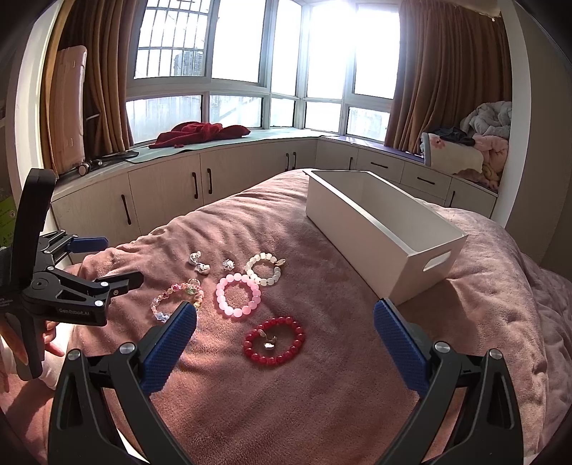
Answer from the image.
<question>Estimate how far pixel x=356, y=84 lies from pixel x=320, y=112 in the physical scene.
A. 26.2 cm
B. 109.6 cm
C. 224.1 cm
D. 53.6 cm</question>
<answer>D.</answer>
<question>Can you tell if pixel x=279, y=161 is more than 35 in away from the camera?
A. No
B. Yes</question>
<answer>B.</answer>
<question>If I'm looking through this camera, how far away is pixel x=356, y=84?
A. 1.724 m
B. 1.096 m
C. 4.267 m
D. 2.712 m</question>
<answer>A.</answer>
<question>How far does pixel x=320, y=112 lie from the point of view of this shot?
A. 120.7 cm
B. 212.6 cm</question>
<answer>B.</answer>
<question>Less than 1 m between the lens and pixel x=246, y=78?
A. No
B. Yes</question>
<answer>A.</answer>
